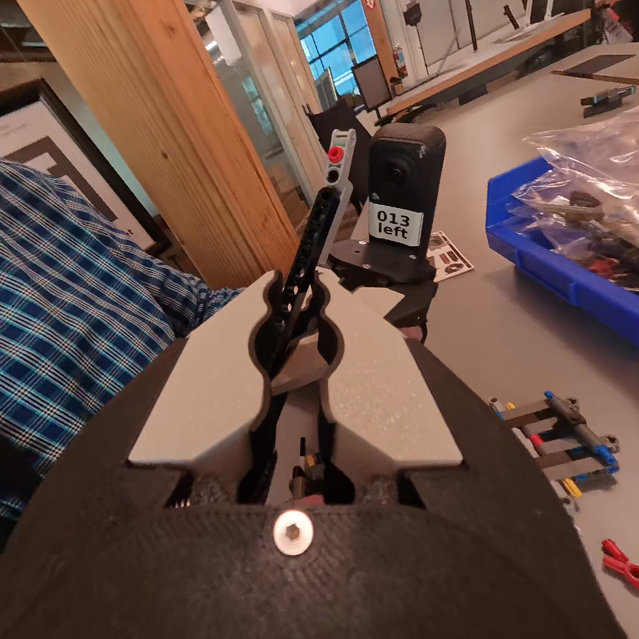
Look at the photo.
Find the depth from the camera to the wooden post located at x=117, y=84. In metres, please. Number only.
0.485
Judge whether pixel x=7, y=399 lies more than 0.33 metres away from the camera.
no
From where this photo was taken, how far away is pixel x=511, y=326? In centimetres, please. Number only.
32.8
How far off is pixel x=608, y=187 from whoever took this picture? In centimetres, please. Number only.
27.5
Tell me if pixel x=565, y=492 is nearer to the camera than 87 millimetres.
no
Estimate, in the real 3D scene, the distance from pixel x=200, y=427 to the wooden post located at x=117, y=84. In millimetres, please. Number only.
649
